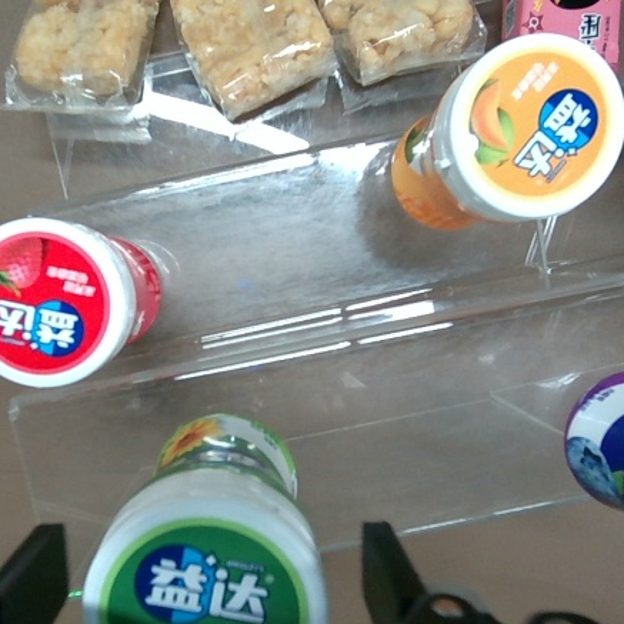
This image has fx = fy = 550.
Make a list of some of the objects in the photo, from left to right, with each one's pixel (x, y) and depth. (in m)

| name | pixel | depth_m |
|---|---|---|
| wrapped snack bar | [69, 54] | 0.276 |
| wrapped snack bar | [246, 54] | 0.283 |
| wrapped snack bar | [374, 40] | 0.273 |

